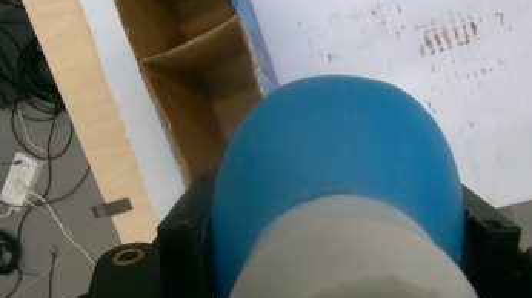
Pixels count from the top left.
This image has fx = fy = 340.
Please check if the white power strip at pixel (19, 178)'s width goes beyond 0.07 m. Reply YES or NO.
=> YES.
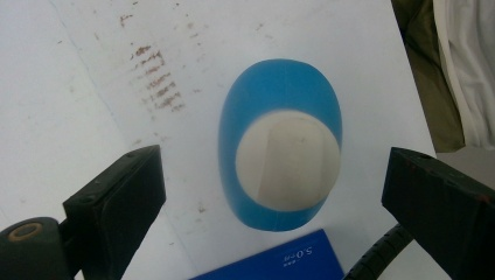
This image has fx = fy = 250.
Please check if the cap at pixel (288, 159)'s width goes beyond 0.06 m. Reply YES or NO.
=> NO.
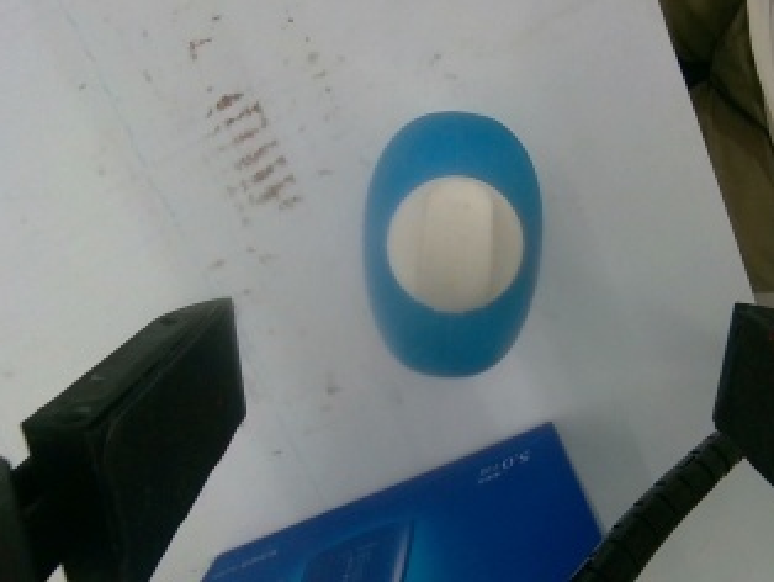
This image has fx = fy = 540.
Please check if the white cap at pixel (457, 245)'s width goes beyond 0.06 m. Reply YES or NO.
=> NO.
